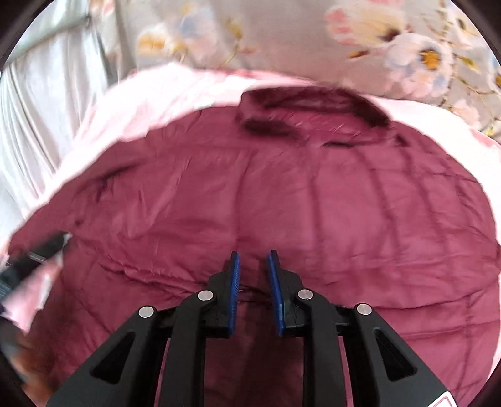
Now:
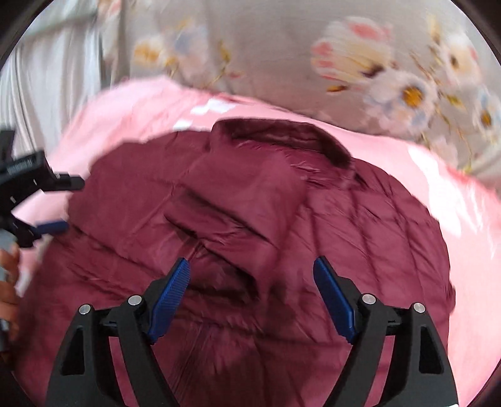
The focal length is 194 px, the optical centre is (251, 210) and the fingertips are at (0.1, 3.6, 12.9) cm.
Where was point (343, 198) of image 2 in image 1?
[393, 157]
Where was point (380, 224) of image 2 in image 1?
[435, 180]
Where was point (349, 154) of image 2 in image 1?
[388, 114]
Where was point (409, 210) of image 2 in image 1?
[453, 168]
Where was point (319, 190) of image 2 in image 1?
[367, 151]
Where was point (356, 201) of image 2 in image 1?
[406, 158]
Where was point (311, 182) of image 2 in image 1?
[355, 145]
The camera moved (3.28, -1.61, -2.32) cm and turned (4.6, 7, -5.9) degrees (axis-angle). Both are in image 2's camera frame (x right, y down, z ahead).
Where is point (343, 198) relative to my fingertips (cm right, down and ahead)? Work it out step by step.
In image 1: (393, 157)
Lens distortion: too large to triangulate
Depth ≈ 21.5 cm
Right of the camera ≈ 11.1 cm
Down from the camera ≈ -1.4 cm
From the fingertips = (right, down, depth) - fingertips = (11.1, -1.4, 21.5) - (0.1, 3.6, 12.9) = (11.0, -5.0, 8.6) cm
Would closing now pinch that exact spot? no
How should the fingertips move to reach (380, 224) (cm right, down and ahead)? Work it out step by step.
In image 1: (435, 180)
Lens distortion: too large to triangulate
Depth ≈ 19.2 cm
Right of the camera ≈ 15.3 cm
Down from the camera ≈ 1.7 cm
From the fingertips = (right, down, depth) - fingertips = (15.3, 1.7, 19.2) - (0.1, 3.6, 12.9) = (15.2, -1.9, 6.3) cm
Would closing now pinch that exact spot? no
